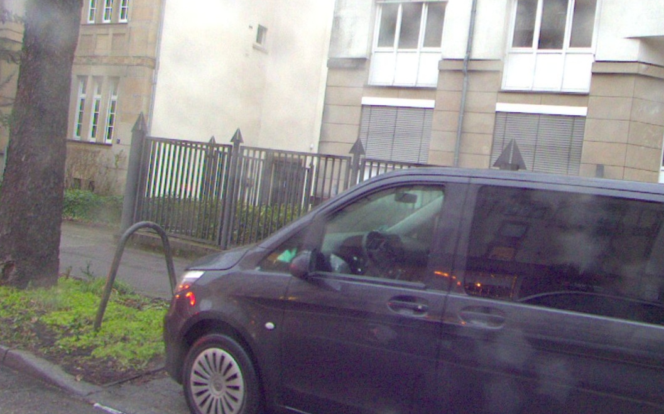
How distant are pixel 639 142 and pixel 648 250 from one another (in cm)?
1123

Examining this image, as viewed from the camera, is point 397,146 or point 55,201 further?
point 397,146

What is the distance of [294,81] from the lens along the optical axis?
1000 inches

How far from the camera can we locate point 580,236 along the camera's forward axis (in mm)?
2915

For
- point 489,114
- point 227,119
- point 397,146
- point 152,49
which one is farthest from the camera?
point 227,119

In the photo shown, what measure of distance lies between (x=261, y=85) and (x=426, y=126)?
476 inches

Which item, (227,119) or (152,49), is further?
(227,119)

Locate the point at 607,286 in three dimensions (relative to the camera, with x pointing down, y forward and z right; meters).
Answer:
(0.37, 2.81, 1.31)

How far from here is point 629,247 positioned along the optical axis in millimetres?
2779

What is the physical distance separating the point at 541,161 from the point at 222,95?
46.3 ft

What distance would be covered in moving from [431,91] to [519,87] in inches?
88.5

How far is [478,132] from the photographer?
14.6 meters

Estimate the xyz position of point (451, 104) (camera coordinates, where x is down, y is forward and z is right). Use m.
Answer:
(-2.44, 15.02, 2.96)

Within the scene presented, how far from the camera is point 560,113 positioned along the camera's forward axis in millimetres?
13518

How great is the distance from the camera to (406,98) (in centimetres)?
1577

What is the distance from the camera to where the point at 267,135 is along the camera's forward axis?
26.0 meters

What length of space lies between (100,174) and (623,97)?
1668 centimetres

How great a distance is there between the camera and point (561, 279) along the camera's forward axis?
2940 mm

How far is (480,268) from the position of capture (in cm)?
321

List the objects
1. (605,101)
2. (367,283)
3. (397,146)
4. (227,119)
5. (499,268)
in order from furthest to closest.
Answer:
(227,119)
(397,146)
(605,101)
(367,283)
(499,268)

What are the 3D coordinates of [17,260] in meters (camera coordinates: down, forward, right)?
(0.53, 6.80, -3.18)

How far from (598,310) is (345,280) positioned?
4.65ft

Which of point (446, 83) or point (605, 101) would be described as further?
point (446, 83)
